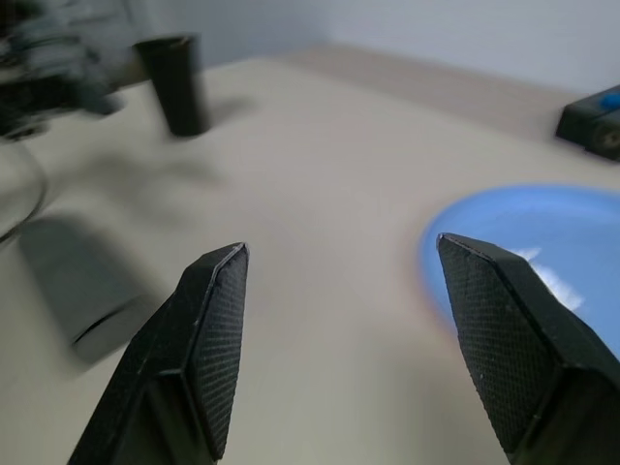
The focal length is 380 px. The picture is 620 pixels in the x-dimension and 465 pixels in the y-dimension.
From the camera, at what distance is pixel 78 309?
0.25 metres

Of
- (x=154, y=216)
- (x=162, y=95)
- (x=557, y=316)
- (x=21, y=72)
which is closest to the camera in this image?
(x=557, y=316)

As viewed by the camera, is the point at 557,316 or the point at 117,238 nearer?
the point at 557,316

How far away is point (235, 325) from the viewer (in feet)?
0.28

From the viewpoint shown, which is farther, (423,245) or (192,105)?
(192,105)

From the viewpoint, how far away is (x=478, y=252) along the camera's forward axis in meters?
0.08

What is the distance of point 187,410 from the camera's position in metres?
0.06

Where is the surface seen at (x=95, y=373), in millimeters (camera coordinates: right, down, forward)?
(-132, 89, 234)

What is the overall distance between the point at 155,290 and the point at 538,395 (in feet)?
0.91

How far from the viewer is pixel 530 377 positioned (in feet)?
0.21

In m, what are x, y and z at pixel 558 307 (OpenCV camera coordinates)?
(0.043, 0.013, 0.065)

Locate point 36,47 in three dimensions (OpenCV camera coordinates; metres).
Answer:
(-0.196, -0.131, 0.271)

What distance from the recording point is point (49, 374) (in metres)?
0.24

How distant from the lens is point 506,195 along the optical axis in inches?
12.46

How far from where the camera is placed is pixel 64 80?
278mm

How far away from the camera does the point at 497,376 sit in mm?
72

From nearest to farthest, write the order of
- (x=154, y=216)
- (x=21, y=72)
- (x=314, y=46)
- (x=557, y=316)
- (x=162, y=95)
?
(x=557, y=316) → (x=21, y=72) → (x=154, y=216) → (x=162, y=95) → (x=314, y=46)

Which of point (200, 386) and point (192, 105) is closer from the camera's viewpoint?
point (200, 386)

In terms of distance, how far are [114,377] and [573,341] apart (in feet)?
0.24

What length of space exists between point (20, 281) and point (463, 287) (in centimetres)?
35.3

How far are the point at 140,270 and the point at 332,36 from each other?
0.78m

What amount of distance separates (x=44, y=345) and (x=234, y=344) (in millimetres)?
242
